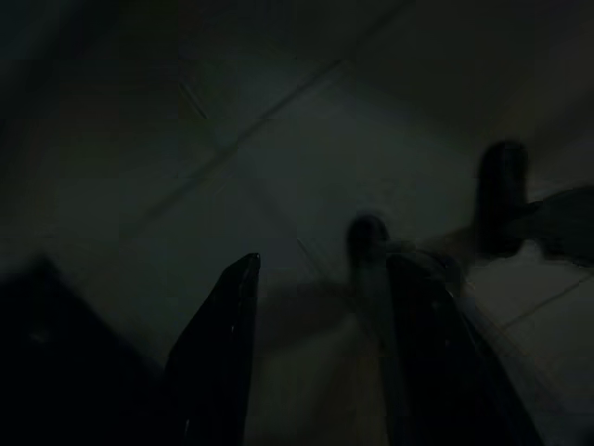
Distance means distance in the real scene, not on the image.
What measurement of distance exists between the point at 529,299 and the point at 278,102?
0.542 metres

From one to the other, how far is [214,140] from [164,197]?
153mm

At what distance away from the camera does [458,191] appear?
0.591m

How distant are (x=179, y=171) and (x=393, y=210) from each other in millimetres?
371

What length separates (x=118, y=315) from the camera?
0.789 metres

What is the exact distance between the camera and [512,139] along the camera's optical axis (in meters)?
0.571

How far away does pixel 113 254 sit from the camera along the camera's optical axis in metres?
0.768

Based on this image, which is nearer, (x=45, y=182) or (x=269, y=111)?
(x=269, y=111)

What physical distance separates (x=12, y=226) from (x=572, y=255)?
1011 mm

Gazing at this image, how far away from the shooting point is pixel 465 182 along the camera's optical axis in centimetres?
58.7

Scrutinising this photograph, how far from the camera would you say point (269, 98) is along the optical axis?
58.3 centimetres

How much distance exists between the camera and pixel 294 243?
648 mm

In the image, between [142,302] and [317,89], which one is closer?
[317,89]

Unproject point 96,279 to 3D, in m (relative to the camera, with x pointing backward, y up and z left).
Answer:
(-0.786, -0.118, 0.429)

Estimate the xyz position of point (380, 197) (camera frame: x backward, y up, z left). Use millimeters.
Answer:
(-607, 43, -137)

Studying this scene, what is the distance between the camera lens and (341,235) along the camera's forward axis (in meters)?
0.642

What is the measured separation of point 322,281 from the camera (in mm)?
666

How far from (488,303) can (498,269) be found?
0.062m

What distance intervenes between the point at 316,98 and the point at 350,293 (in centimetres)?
33.6

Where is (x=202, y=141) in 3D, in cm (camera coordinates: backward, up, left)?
(-61.9, 13.7, 15.8)
